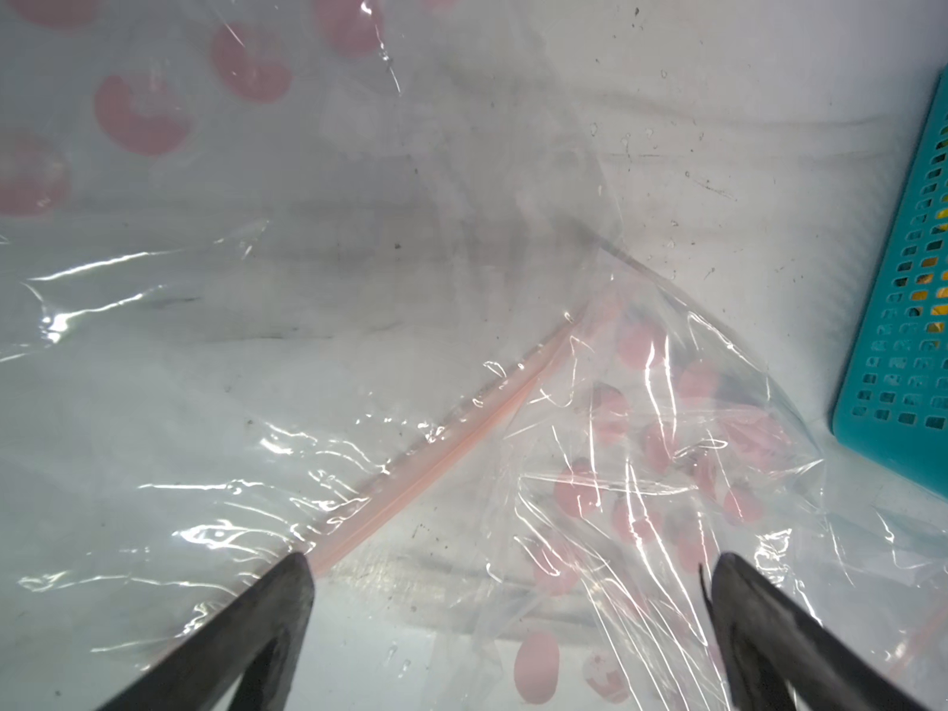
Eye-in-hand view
- What's the move from fingertips to the zip-top bag seen at (389, 307), per gripper axis?
- I'd say 5.5 cm left, 2.8 cm up and 9.5 cm forward.
